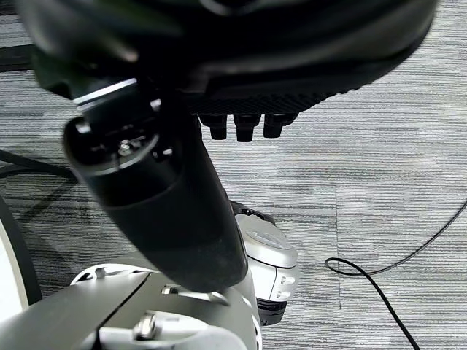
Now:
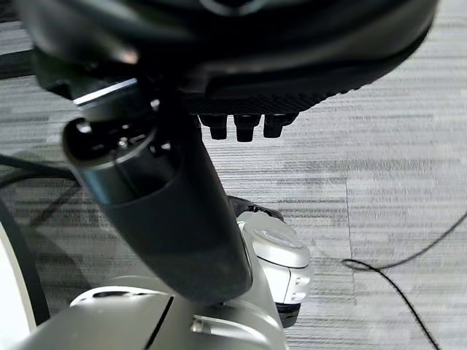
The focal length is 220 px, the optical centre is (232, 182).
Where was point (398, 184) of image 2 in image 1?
[384, 194]
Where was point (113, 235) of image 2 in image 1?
[105, 234]
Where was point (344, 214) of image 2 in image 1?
[333, 220]
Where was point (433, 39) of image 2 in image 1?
[421, 55]
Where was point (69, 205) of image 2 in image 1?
[61, 202]
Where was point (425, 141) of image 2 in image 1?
[410, 154]
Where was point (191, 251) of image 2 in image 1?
on the gripper
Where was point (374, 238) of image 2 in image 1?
[360, 245]
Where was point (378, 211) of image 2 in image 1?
[364, 218]
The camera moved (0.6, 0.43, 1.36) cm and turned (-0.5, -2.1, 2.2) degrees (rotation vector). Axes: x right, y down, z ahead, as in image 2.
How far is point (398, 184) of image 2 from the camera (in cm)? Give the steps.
In image 1: (384, 194)
Lens distortion: small
Without the rotation = (384, 194) rotated by (0.5, 2.1, -2.2) degrees = (396, 186)
Disparity in x = 396 − 398 = -2 px, too small to triangulate
Depth ≈ 60.4 cm
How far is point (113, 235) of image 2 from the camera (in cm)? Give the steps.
In image 1: (105, 234)
Lens distortion: small
Without the rotation = (105, 234) rotated by (0.5, 2.1, -2.2) degrees = (118, 236)
Disparity in x = 118 − 113 = 5 px, too small to triangulate
Depth ≈ 67.4 cm
